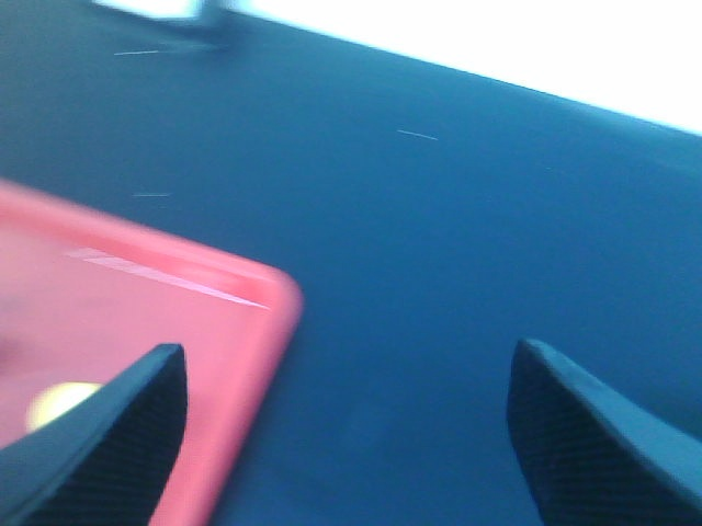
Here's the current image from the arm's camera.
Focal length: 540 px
the point at (x=609, y=199) z distance from camera: 58.4 cm
camera depth of the point at (x=255, y=107): 61.8 cm
3D dist the point at (x=609, y=199) to the point at (x=255, y=107): 39.8 cm
the point at (x=201, y=395) camera depth: 41.6 cm
depth at the point at (x=607, y=323): 49.8 cm
